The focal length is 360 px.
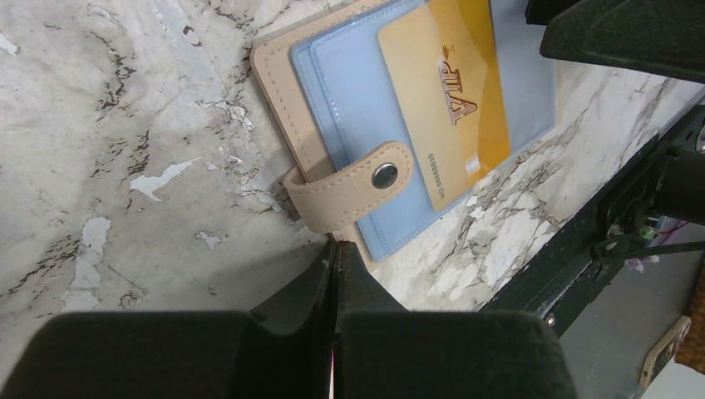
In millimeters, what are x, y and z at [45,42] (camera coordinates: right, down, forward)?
(-74, -39, 86)

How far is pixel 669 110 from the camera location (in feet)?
1.08

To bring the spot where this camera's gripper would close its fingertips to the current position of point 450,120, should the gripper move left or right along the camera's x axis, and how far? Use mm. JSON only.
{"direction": "right", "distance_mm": 48}

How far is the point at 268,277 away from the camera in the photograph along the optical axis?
14.0 cm

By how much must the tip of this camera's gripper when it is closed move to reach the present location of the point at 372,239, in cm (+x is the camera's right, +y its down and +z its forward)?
(1.5, -0.3, 0.7)

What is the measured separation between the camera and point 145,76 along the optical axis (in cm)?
9.9

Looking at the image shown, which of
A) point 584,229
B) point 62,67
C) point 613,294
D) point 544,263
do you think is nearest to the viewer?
point 62,67

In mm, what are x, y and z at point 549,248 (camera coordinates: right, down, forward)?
(148, 34, 274)

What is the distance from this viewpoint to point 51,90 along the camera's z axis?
0.291ft

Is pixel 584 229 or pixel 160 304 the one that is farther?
pixel 584 229

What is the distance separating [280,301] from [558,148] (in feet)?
0.73

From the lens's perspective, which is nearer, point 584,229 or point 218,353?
point 218,353

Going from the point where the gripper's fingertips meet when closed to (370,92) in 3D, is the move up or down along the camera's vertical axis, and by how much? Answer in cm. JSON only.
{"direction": "up", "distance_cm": 5.9}

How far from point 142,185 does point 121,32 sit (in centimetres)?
4.2

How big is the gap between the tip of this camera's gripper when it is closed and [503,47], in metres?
0.12

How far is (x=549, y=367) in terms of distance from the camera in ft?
0.10

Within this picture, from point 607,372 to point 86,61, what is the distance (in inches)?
24.06

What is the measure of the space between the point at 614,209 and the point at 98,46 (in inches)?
14.10

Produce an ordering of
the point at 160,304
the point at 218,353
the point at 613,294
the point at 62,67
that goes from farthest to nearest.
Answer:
the point at 613,294
the point at 160,304
the point at 62,67
the point at 218,353

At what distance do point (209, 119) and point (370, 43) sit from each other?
2.40 inches

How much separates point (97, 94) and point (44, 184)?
2.7 centimetres

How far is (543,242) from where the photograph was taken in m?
0.26

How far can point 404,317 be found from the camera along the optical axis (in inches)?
1.34

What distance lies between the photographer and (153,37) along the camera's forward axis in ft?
0.32

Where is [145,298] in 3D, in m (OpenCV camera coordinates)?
(-0.068, 0.031, 0.116)

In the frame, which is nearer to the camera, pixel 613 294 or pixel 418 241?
pixel 418 241

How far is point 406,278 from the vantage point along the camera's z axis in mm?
188
